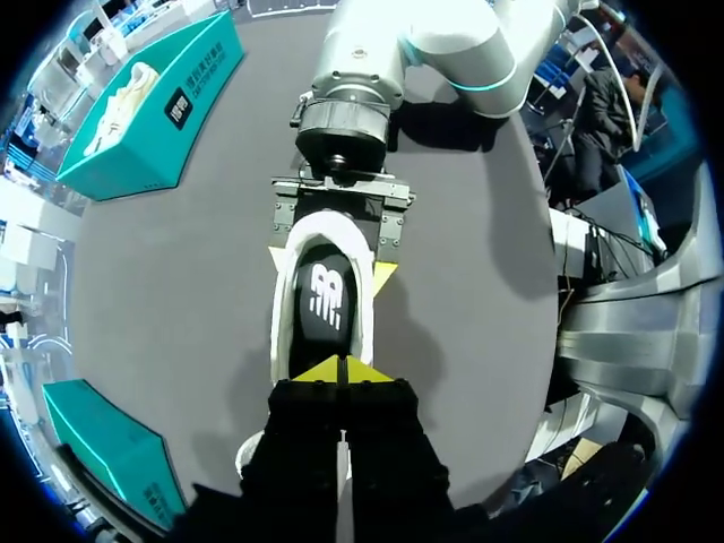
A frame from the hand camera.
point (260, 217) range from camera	278 mm.
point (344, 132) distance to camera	134 mm.
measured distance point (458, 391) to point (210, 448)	355 mm.
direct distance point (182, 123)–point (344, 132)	315 mm.
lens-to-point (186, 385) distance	241 mm.
